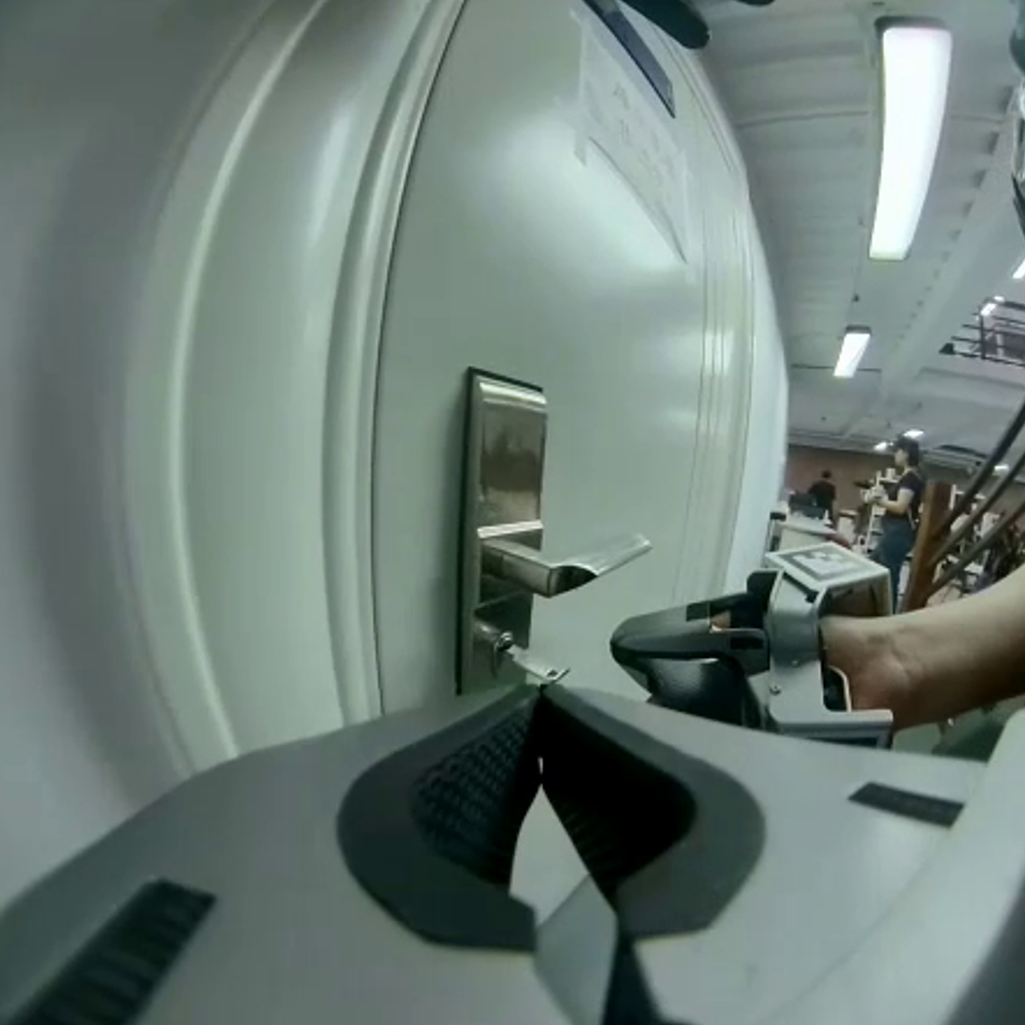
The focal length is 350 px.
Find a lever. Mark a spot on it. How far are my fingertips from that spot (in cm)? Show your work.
Where the fingertips would meet: at (554, 676), depth ≈ 11.0 cm
Lever: at (511, 560), depth ≈ 23.1 cm
Ahead = object depth − fingertip depth = 23.1 − 11.0 = 12.1 cm
Right of the fingertips ≈ -2.1 cm
Down from the fingertips ≈ -2.4 cm
Distance = √(ahead² + right² + down²) = √(12.1² + (-2.1)² + (-2.4)²) = 12.5 cm
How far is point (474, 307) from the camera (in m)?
0.204
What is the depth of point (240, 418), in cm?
10.6
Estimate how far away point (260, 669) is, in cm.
12.3
